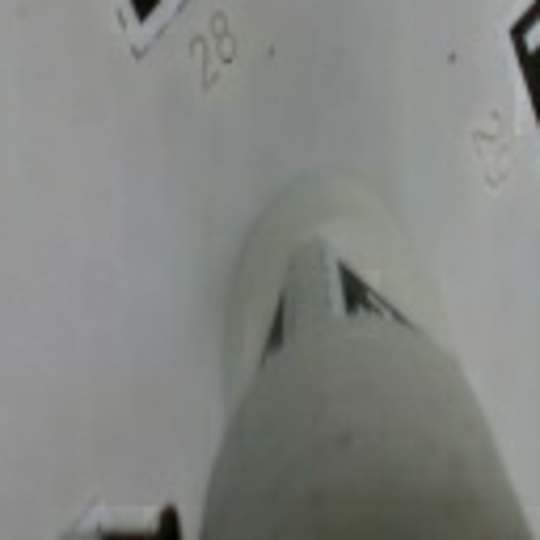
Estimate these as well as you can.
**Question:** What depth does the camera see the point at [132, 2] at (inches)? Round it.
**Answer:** 5 inches.

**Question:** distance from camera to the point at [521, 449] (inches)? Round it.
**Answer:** 6 inches.

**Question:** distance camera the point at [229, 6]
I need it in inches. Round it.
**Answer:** 5 inches.

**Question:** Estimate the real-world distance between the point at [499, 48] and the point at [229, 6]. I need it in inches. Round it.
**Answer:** 2 inches.

